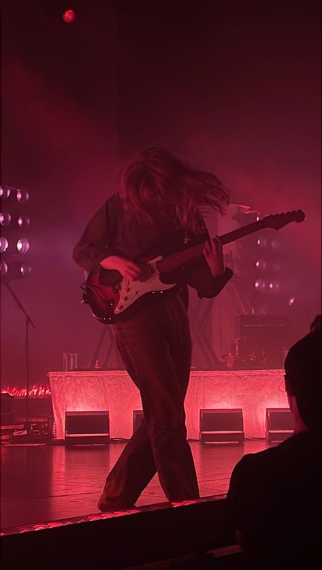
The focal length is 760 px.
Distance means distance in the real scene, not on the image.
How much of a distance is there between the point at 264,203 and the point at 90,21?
1326 millimetres

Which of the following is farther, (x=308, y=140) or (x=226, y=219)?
(x=308, y=140)

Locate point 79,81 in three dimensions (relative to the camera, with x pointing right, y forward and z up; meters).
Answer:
(-0.38, 3.56, 0.95)

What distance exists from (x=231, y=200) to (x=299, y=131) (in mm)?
858

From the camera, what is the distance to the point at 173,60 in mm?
4184

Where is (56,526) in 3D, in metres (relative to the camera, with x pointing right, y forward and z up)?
(-0.43, 3.14, -1.00)

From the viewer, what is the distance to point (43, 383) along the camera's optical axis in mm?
3424

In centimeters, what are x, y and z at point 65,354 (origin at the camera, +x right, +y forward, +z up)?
(-43, 342, -31)

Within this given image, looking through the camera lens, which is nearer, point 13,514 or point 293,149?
point 13,514

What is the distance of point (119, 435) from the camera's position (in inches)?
144

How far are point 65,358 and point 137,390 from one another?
0.41 meters

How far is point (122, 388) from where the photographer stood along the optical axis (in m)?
3.61

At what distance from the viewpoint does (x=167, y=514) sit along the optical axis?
353 centimetres

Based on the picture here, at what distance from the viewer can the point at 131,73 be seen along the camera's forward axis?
391cm

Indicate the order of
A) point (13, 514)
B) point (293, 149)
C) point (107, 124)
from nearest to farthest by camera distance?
point (13, 514), point (107, 124), point (293, 149)

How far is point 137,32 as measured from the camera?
13.2 feet

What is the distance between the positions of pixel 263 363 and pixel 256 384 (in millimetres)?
124

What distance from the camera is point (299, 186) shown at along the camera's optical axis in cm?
440

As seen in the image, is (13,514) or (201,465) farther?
(201,465)

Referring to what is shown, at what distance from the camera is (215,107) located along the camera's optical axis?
427cm

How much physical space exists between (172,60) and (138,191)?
3.08ft

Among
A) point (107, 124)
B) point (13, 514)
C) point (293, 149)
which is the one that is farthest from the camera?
point (293, 149)

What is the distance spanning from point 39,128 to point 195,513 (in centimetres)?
193
